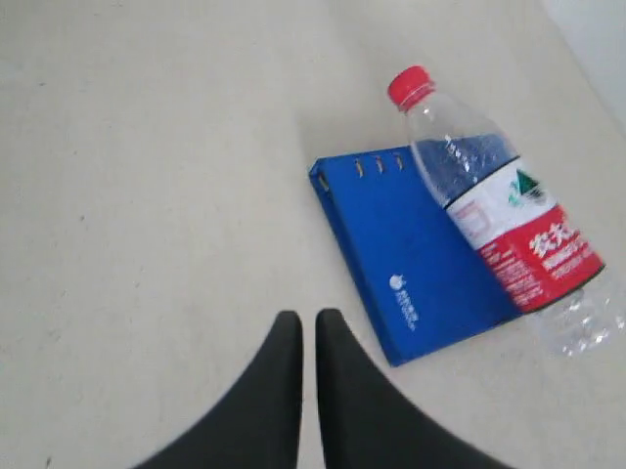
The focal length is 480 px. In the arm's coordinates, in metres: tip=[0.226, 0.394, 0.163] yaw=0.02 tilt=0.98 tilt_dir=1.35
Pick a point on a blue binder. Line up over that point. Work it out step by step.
Blue binder: pixel (431, 295)
Going straight down, the gripper lands at: (193, 443)
Gap right in the picture: about 0.144 m
Gap up in the picture: about 0.095 m
Picture right, in the arm's axes = (cos(yaw), sin(yaw)) = (cos(0.02), sin(0.02)) = (1.000, 0.020)
Picture up, in the arm's axes = (-sin(yaw), cos(yaw)) = (-0.020, 1.000)
Move = gap right * picture right + gap up * picture up = 0.144 * (1.000, 0.020) + 0.095 * (-0.020, 1.000) = (0.142, 0.098) m
New position = tip + move = (0.226, 0.394) + (0.142, 0.098) = (0.368, 0.492) m
Length of the move = sqrt(0.142^2 + 0.098^2) = 0.173 m
Lined up already (within 0.02 m)? 0.173 >= 0.02, so no
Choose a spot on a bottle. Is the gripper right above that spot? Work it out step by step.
Bottle: pixel (549, 268)
Going straight down, the gripper lands at: (193, 443)
Gap right in the picture: about 0.188 m
Gap up in the picture: about 0.096 m
Picture right, in the arm's axes = (cos(yaw), sin(yaw)) = (cos(0.02), sin(0.02)) = (1.000, 0.020)
Picture up, in the arm's axes = (-sin(yaw), cos(yaw)) = (-0.020, 1.000)
Move = gap right * picture right + gap up * picture up = 0.188 * (1.000, 0.020) + 0.096 * (-0.020, 1.000) = (0.186, 0.100) m
New position = tip + move = (0.226, 0.394) + (0.186, 0.100) = (0.412, 0.494) m
Length of the move = sqrt(0.186^2 + 0.100^2) = 0.211 m
Lined up (within 0.02 m)? 0.211 >= 0.02, so no
